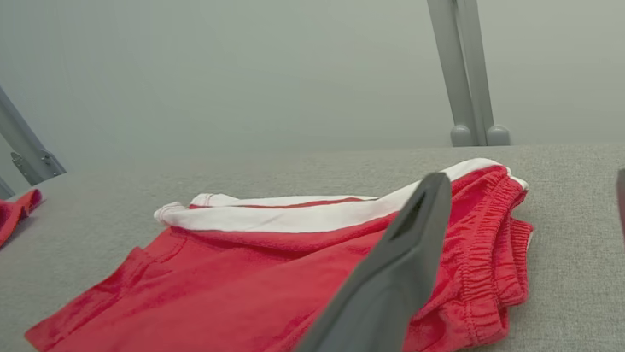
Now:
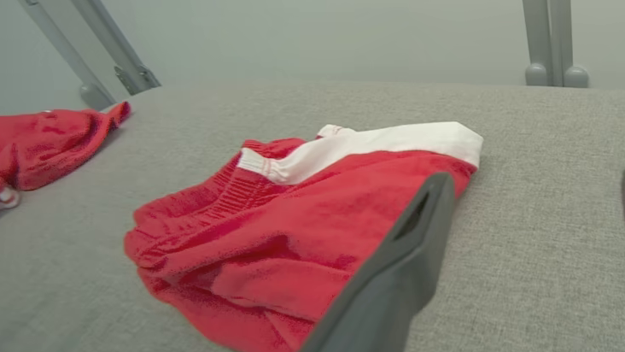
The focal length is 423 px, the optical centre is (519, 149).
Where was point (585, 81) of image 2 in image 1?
[506, 138]
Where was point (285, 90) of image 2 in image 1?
[209, 166]
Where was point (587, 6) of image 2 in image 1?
[500, 72]
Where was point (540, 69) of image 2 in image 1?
[465, 130]
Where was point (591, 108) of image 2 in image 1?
[502, 164]
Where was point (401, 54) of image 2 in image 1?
[328, 123]
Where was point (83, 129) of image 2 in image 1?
out of view
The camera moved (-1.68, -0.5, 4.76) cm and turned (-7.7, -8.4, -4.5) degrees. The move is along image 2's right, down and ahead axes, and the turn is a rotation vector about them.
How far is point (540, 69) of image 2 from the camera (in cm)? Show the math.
Match in image 1: (465, 130)
Lens distortion: small
With the camera's turn undone = (465, 130) rotated by (7.7, 8.4, 4.5) degrees = (531, 71)
Shift in x = 531 - 540 = -9 px, too small to triangulate
Estimated depth ~ 70.2 cm
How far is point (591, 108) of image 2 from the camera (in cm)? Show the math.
Match in image 1: (502, 164)
Lens distortion: small
With the camera's turn undone = (502, 164) rotated by (7.7, 8.4, 4.5) degrees = (565, 108)
Shift in x = 565 - 591 = -26 px
Pixels from centre = 565 - 519 = 46 px
Depth = (focal length * move right - pixels from centre * move ahead) / shift = (423 * (-1.68) - 46 * 4.76) / (-26) = (-710.64 - 218.96) / (-26) = -929.6 / (-26) = 35.8 cm
